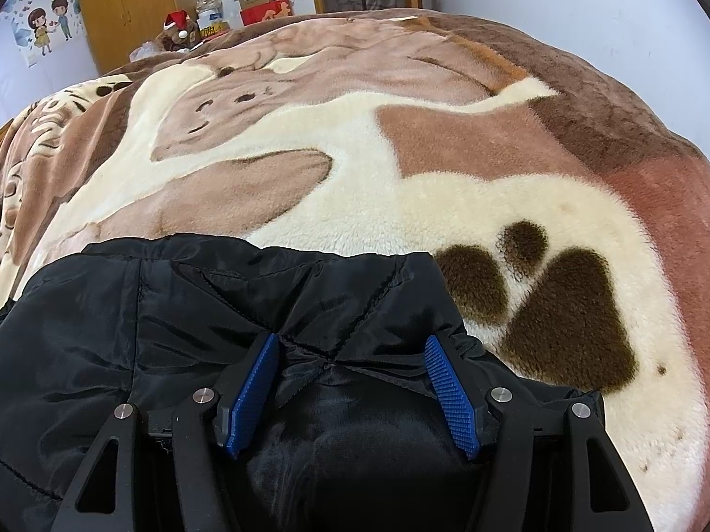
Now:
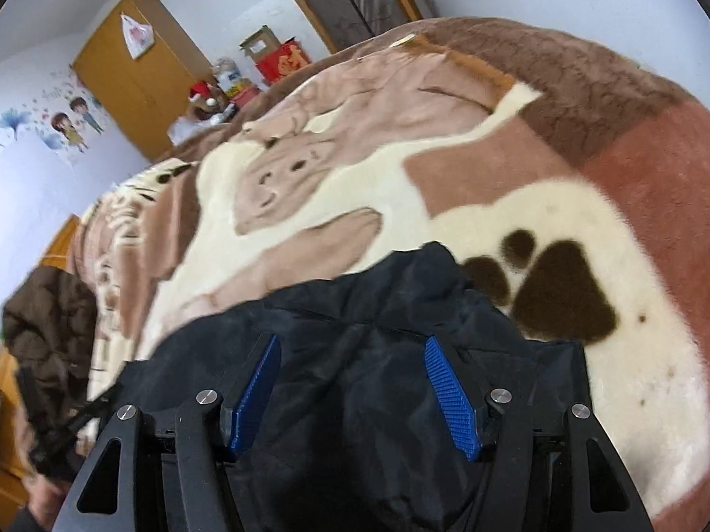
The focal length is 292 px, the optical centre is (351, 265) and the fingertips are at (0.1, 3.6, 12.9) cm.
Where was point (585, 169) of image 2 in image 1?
[608, 178]
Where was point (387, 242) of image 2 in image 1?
[335, 193]
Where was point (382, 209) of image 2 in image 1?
[335, 154]
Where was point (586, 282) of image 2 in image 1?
[606, 311]
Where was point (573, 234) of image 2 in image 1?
[594, 245]
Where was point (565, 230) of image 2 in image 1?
[583, 237]
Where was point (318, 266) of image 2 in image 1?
[231, 208]
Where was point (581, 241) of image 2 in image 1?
[604, 256]
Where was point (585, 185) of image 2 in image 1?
[609, 194]
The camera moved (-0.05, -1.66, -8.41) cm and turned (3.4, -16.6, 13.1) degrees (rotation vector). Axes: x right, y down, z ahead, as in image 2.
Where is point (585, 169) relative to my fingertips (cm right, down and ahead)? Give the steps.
Match in image 1: (608, 178)
Lens distortion: too large to triangulate
Depth ~ 17.0 cm
Right of the camera ~ 19.0 cm
Down from the camera ~ -7.9 cm
Offset = (right, down, depth) - fingertips = (19.0, -7.9, 17.0) - (0.1, 3.6, 12.9) = (18.9, -11.5, 4.1) cm
Would the fingertips close on that exact spot? no
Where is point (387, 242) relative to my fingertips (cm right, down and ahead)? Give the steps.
Match in image 1: (335, 193)
Lens distortion: small
Corrected for the turn = (335, 193) rotated by (-3.4, 16.6, -13.1) degrees = (406, 206)
Shift in y = 206 - 242 = -36 px
Pixels from centre = 206 - 265 = -59 px
Depth = (focal length * move down - pixels from centre * move ahead) / shift = (292 * (-1.66) - (-59) * (-8.41)) / (-36) = (-484.72 - 496.19) / (-36) = -980.91 / (-36) = 27.2 cm
Right of the camera = (x - centre x) * depth / focal length = (387 - 351) * 27.2 / 292 = 3.4 cm
Down from the camera = (y - centre y) * depth / focal length = (242 - 265) * 27.2 / 292 = -2.1 cm
Offset = (right, down, depth) - fingertips = (3.4, -2.1, 27.2) - (0.1, 3.6, 12.9) = (3.3, -5.7, 14.3) cm
Would the fingertips close on that exact spot? no
